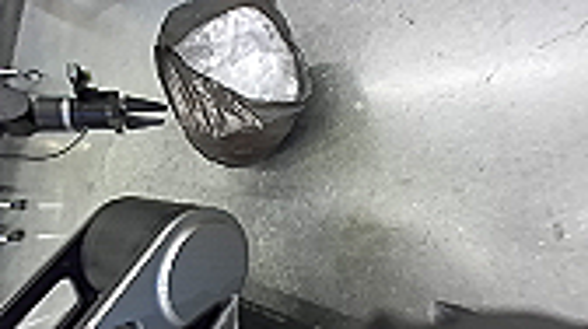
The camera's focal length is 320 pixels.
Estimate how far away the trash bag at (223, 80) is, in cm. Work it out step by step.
Physical span ≈ 23.8 cm
Edges: (174, 103), (295, 48)
Span in pixels = √((295 − 174)² + (103 − 48)²) = 133 px
Depth = focal length × physical span ÷ span in pixels = 320 × 23.8 ÷ 133 = 57.3 cm
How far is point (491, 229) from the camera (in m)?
0.47
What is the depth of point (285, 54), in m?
0.57
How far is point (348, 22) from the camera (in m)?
0.66
